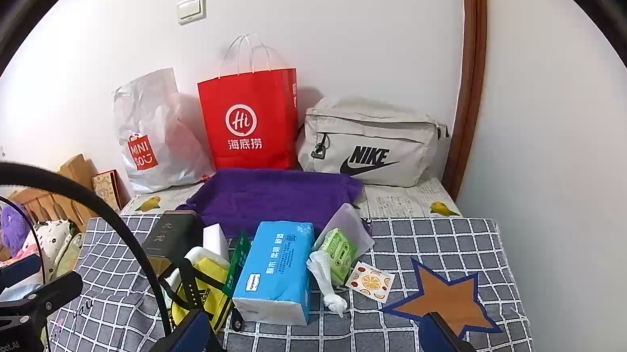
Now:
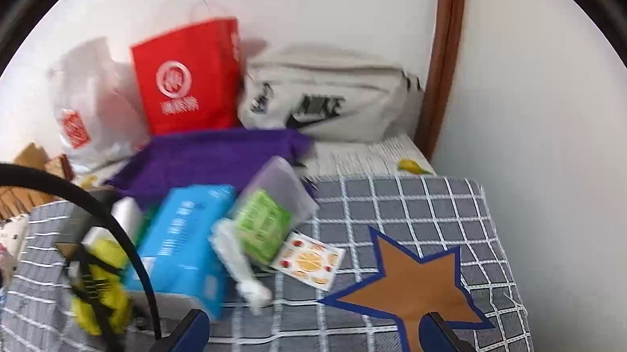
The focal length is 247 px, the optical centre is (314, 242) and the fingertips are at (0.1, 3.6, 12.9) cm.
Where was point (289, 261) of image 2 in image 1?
[357, 282]
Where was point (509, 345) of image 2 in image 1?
[514, 345]
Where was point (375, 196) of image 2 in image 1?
[415, 234]
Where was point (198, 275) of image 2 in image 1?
[302, 289]
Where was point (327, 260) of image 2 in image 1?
[383, 282]
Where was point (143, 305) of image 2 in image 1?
[240, 312]
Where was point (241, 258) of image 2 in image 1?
[328, 278]
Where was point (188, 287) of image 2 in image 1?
[295, 297]
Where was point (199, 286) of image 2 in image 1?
[302, 297]
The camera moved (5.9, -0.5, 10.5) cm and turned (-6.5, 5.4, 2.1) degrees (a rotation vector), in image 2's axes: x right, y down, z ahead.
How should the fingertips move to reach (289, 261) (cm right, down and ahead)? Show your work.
Same point in image 1: (357, 282)
Lens distortion: small
Without the rotation = (357, 282) rotated by (6.5, -5.4, -2.1) degrees = (334, 252)
Disparity in x = 334 - 289 = 45 px
Pixels from centre = 334 - 314 = 20 px
Depth = (focal length * move right - pixels from centre * move ahead) / disparity = (247 * 5.9 - 20 * 10.5) / 45 = (1457.3 - 210) / 45 = 1247.3 / 45 = 27.7 cm
Right of the camera = (x - centre x) * depth / focal length = (289 - 314) * 27.7 / 247 = -2.8 cm
Down from the camera = (y - centre y) * depth / focal length = (261 - 242) * 27.7 / 247 = 2.1 cm
From the fingertips = (right, down, depth) - fingertips = (-2.8, 2.1, 27.7) - (0.1, 3.6, 12.9) = (-2.9, -1.5, 14.8) cm
Between the fingers? no
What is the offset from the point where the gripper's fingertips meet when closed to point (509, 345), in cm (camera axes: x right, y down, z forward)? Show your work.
Same point in image 1: (514, 345)
Lens distortion: too large to triangulate
Estimated depth: about 21.0 cm
Right of the camera: about 23.6 cm
Down from the camera: about 12.5 cm
From the fingertips = (right, down, depth) - fingertips = (23.6, 12.5, 21.0) - (0.1, 3.6, 12.9) = (23.5, 8.9, 8.1) cm
Between the fingers? no
